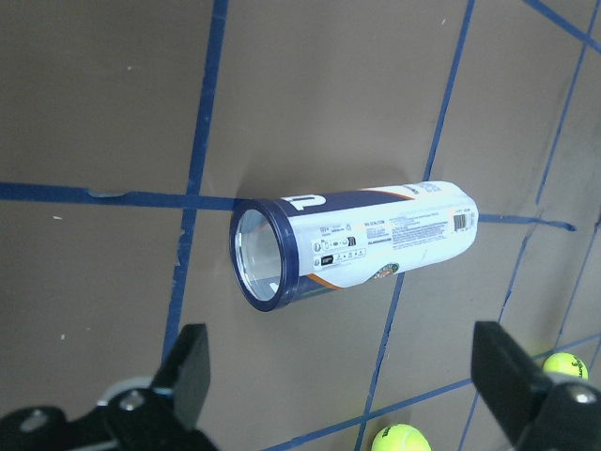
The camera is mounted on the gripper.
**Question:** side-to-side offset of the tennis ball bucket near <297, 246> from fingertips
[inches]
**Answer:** 0.8 in left

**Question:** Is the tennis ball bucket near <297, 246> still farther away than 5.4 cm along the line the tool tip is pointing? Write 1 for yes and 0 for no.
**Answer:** 1

